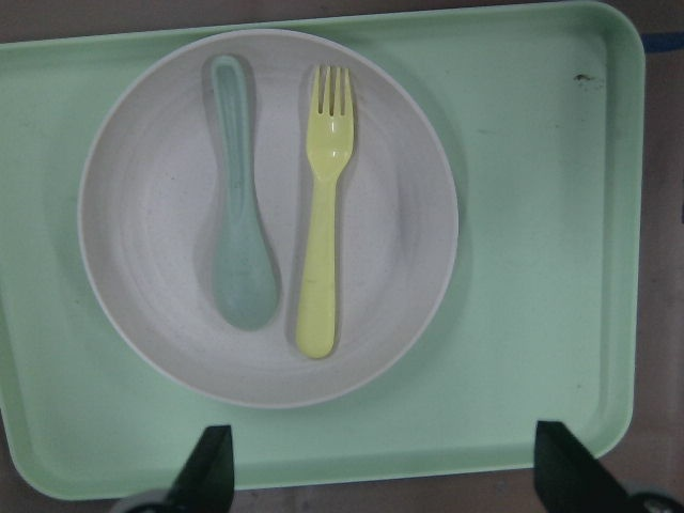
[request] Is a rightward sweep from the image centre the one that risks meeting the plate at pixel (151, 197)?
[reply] no
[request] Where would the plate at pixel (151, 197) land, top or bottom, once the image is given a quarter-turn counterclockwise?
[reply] bottom
